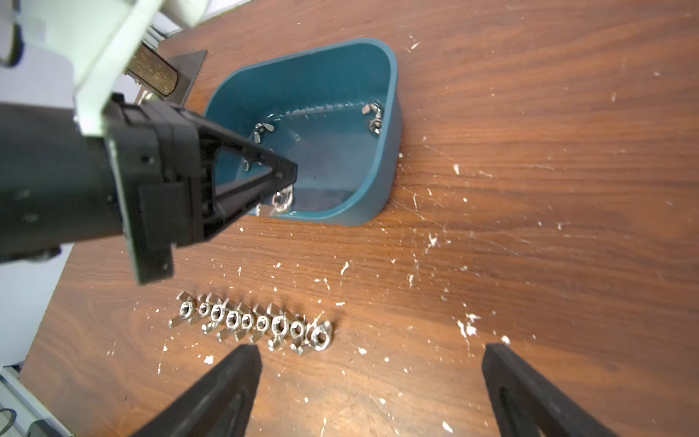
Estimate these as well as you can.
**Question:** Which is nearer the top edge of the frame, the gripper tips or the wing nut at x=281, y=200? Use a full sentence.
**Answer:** The wing nut at x=281, y=200 is nearer the top of the frame than the gripper tips.

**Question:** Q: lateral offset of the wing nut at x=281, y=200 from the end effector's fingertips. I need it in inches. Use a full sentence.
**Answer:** The left-right offset of the wing nut at x=281, y=200 with respect to the end effector is 2.6 inches left.

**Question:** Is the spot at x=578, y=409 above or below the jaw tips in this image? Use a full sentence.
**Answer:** The spot at x=578, y=409 appears below the jaw tips in the image.

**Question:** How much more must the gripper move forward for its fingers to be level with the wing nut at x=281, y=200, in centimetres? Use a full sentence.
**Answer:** Counting only the direction the gripper points, the wing nut at x=281, y=200 is ahead of the jaw tips by 12.6 centimetres.

